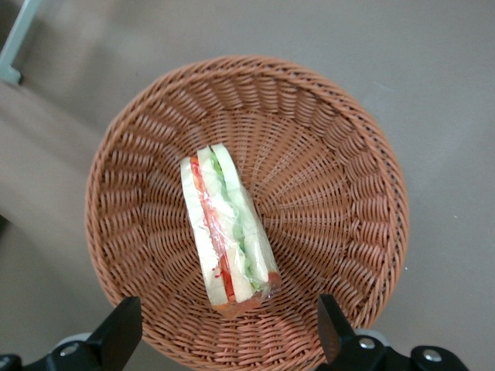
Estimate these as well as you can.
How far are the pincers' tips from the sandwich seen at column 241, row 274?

Approx. 4 cm.

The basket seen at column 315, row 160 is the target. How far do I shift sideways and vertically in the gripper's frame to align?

8 cm right, then 6 cm up.

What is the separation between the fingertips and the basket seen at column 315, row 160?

Approx. 18 cm.

